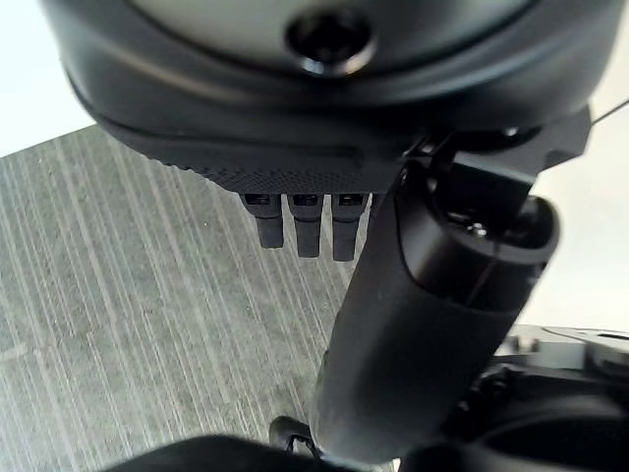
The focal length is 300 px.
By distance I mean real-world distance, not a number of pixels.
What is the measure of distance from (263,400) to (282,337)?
4.88 inches

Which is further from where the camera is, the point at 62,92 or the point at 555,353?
the point at 62,92

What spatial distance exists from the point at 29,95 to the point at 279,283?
0.529 metres

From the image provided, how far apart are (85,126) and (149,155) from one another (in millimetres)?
728

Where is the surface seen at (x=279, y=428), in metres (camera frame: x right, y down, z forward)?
(-0.094, 0.340, 0.560)

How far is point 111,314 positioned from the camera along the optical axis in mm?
569

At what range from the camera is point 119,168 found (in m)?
0.587

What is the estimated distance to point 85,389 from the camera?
558mm

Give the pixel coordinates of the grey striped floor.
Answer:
(129, 295)

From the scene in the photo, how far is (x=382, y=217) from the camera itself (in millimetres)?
63

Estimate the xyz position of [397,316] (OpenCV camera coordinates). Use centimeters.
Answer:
(1.4, 1.4, 6.3)

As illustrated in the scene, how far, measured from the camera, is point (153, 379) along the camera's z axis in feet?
1.856

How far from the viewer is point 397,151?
2.30 inches

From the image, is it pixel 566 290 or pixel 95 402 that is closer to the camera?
pixel 566 290

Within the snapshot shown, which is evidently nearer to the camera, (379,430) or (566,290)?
(379,430)

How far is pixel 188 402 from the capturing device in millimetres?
566

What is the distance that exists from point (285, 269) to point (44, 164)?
0.524 meters

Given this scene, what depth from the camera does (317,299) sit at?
1.932ft
